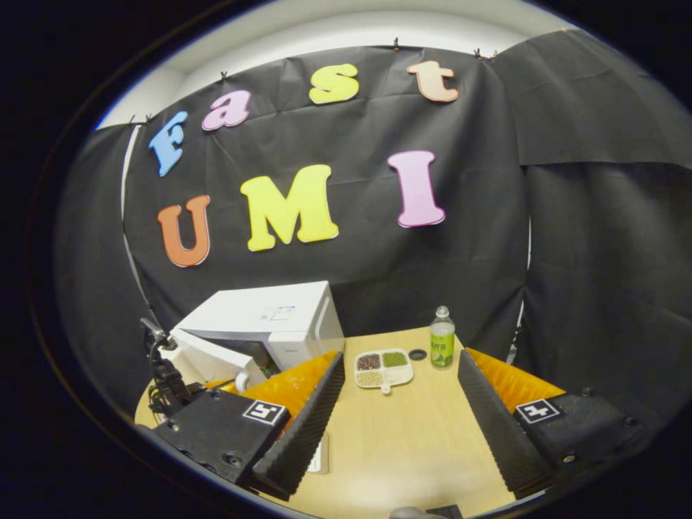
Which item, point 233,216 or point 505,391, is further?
point 233,216

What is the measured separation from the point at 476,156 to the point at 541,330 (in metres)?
0.849

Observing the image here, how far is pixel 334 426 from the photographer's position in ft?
1.270

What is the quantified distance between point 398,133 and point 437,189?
0.279 metres

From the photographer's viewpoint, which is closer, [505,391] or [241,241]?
[505,391]

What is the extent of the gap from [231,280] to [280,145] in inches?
24.06

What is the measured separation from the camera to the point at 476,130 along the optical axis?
2.145 feet

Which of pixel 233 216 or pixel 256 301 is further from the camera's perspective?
pixel 233 216

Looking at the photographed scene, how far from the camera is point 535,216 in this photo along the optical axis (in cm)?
65.0

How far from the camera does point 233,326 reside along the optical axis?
0.464 m

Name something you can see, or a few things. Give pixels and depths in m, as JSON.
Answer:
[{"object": "small dark cap", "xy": [418, 354], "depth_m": 0.582}, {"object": "microwave", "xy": [268, 321], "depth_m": 0.476}]

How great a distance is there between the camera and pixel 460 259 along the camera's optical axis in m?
0.779

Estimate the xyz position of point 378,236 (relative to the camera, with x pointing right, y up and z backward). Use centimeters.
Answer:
(11.2, 8.9, -79.1)

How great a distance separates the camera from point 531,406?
50 millimetres

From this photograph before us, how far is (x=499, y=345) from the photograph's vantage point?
88.5 cm

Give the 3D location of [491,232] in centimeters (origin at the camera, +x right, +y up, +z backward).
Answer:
(53.0, 11.9, -73.2)

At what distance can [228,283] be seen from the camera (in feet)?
2.798

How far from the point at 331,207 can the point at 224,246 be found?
45.4cm
